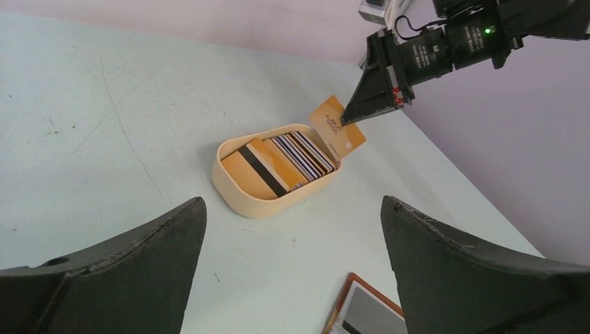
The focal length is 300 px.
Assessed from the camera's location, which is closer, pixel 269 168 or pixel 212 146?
pixel 269 168

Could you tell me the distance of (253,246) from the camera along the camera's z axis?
33.6cm

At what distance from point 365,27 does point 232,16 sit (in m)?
0.389

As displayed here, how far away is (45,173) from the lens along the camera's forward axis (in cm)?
29.3

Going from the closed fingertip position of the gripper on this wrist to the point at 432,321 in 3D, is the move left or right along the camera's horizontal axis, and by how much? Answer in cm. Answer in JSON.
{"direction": "right", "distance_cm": 4.5}

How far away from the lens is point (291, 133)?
1.462 feet

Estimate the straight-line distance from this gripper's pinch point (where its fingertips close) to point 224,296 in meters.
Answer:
0.186

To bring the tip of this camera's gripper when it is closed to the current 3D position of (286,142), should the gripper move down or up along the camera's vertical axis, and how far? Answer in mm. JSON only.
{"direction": "up", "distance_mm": 53}

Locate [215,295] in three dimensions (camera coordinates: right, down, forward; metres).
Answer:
(-0.077, 0.121, 0.283)

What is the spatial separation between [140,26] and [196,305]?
48.7 cm

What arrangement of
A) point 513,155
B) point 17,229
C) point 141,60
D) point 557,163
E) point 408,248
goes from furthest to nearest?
point 513,155
point 557,163
point 141,60
point 17,229
point 408,248

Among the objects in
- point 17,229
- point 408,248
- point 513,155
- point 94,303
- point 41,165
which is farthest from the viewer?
point 513,155

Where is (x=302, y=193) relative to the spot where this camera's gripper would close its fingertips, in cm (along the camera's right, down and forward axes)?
(0.9, 1.5, 23.6)

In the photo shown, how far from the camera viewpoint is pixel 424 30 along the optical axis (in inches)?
14.28

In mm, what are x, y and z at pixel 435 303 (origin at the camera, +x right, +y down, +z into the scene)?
(43, 42, 92)

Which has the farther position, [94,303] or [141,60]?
[141,60]

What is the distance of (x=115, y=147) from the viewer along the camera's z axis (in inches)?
13.67

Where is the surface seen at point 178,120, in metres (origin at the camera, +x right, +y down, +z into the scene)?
(-0.166, -0.067, 0.420)

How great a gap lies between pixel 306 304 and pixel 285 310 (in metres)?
0.026

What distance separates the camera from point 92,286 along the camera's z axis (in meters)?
0.066

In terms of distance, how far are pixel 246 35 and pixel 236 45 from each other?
1.25 inches

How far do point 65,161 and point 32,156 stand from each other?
0.089 feet

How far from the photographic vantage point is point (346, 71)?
2.692 ft

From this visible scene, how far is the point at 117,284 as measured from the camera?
7.5cm

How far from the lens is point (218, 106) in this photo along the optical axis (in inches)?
18.98

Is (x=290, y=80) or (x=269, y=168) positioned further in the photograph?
(x=290, y=80)

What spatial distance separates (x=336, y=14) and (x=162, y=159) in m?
0.574
